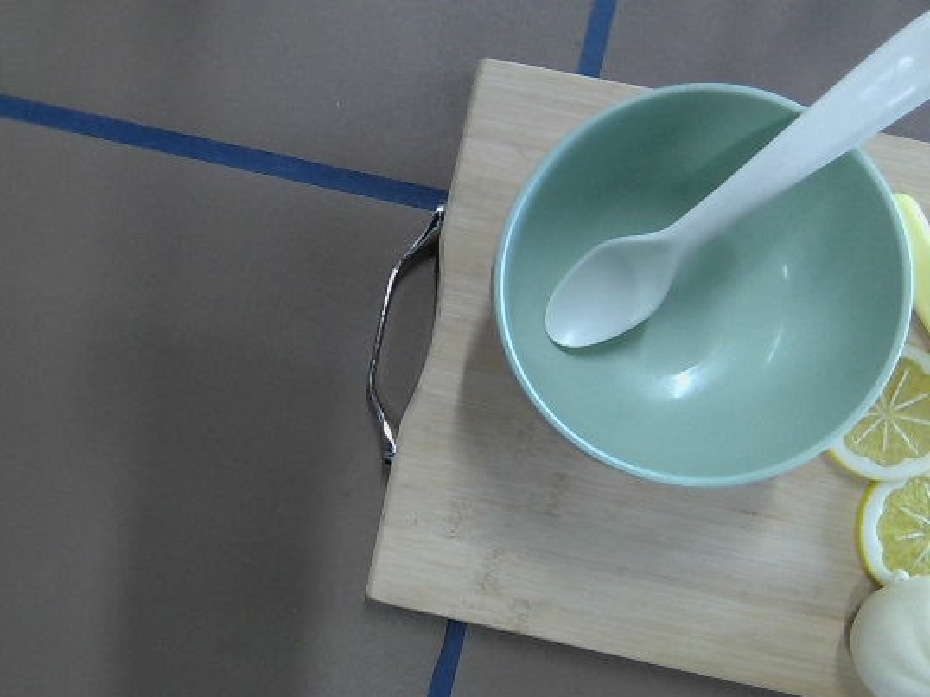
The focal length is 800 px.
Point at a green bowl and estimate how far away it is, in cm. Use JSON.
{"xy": [770, 346], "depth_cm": 30.9}
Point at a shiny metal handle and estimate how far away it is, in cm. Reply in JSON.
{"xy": [424, 246], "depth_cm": 35.5}
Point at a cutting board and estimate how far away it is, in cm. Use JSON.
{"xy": [509, 531], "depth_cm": 34.8}
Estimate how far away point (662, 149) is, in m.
0.30
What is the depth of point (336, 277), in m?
0.36
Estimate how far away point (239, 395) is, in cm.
36.1
